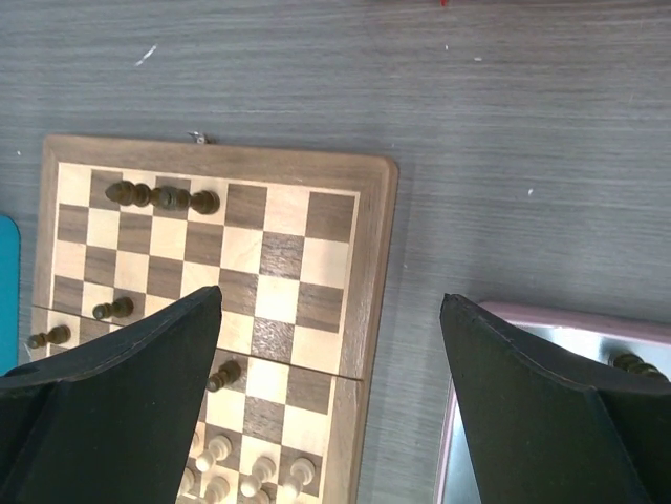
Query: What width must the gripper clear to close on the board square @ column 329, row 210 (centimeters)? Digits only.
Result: 2.9
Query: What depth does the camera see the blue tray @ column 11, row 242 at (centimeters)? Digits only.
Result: 36.9
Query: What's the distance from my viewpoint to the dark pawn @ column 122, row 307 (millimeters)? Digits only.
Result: 305
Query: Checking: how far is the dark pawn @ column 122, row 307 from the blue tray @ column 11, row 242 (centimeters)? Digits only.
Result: 15.8
